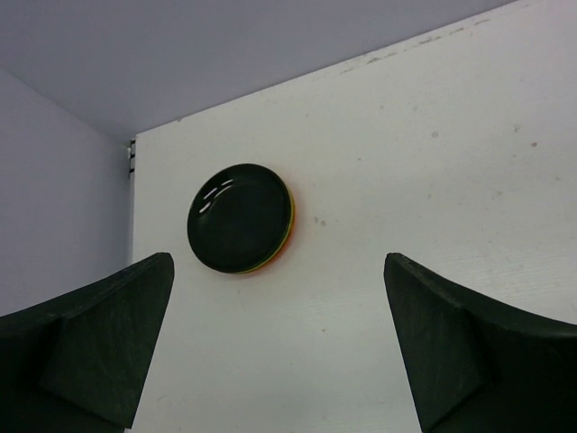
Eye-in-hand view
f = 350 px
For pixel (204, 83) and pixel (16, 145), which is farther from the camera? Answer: Pixel (204, 83).
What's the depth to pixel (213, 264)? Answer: Approximately 463 mm.
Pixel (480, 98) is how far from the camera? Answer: Approximately 432 mm.
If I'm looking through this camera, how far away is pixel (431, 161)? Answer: Approximately 430 mm.
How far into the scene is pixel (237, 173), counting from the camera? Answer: Approximately 492 mm.
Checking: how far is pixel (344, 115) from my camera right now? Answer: Approximately 488 mm.
